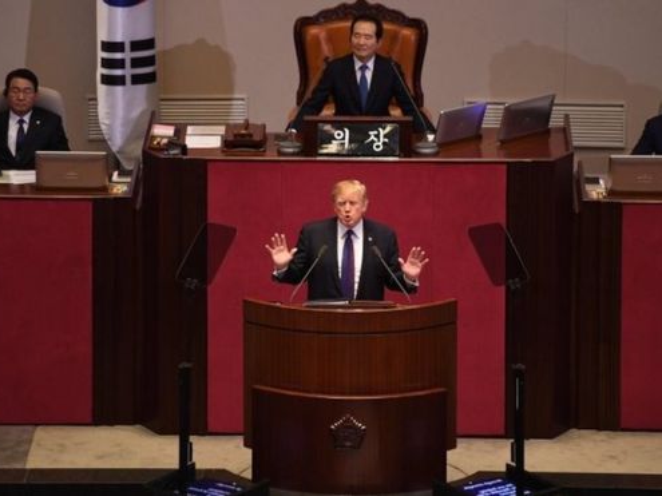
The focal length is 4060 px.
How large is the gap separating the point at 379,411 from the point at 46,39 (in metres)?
10.9

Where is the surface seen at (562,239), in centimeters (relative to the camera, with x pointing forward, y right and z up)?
(1761, 100, 3)

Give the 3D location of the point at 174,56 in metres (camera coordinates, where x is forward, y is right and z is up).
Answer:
(25.41, -0.98, 1.20)

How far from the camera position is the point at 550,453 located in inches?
683

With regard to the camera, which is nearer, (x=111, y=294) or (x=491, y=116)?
(x=111, y=294)

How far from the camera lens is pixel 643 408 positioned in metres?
17.9

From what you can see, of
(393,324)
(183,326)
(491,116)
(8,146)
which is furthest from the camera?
(491,116)

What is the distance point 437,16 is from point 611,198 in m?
7.61

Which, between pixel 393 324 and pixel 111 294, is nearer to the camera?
pixel 393 324

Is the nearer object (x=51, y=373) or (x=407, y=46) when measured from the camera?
(x=51, y=373)

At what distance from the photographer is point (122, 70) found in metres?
23.8

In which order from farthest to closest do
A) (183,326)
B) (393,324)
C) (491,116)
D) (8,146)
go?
(491,116), (8,146), (183,326), (393,324)

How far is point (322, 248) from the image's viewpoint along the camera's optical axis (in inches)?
625

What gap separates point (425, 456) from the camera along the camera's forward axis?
15171 mm

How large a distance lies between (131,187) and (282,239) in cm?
140

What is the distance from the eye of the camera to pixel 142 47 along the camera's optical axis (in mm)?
23814

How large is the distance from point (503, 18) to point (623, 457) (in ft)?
27.2

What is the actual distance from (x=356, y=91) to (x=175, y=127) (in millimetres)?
2148

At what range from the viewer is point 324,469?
15.0 meters

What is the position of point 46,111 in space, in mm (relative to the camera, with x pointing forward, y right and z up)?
(20799, -1459, 699)

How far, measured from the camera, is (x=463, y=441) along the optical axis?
17.7 metres

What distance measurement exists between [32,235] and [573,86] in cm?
819

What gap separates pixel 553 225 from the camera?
57.0ft
